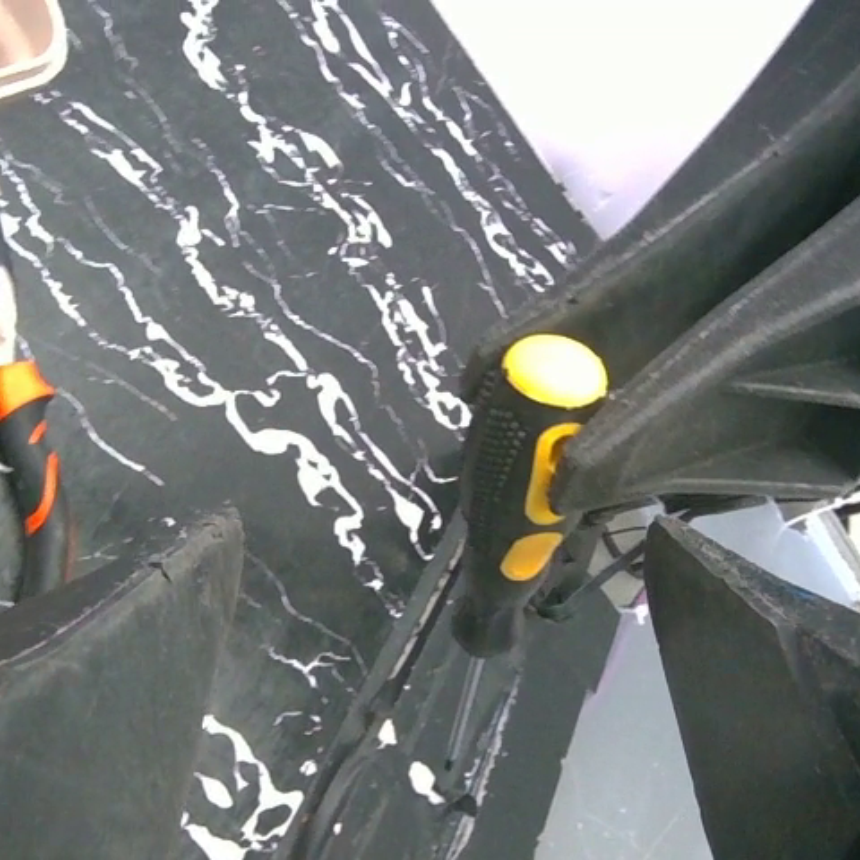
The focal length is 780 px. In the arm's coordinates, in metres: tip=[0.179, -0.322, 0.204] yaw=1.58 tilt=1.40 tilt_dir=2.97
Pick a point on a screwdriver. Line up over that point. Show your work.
Screwdriver: at (513, 486)
Going straight down, the gripper lands at: (439, 529)
Offset right in the image ≈ 0.000 m
Offset up in the image ≈ 0.004 m
Image right, in the arm's axes = (cos(yaw), sin(yaw)) = (cos(1.58), sin(1.58)) = (-0.009, 1.000)
Image up, in the arm's axes = (-sin(yaw), cos(yaw)) = (-1.000, -0.009)
Move = offset right × image right + offset up × image up = 0.000 × (-0.009, 1.000) + 0.004 × (-1.000, -0.009) = (-0.004, 0.000) m
Target = tip + move = (0.179, -0.322) + (-0.004, 0.000) = (0.175, -0.322) m
Distance to move = √((-0.004)² + 0.000²) = 0.004 m
Lined up to begin with (within 0.02 m)? 0.004 < 0.02, so yes
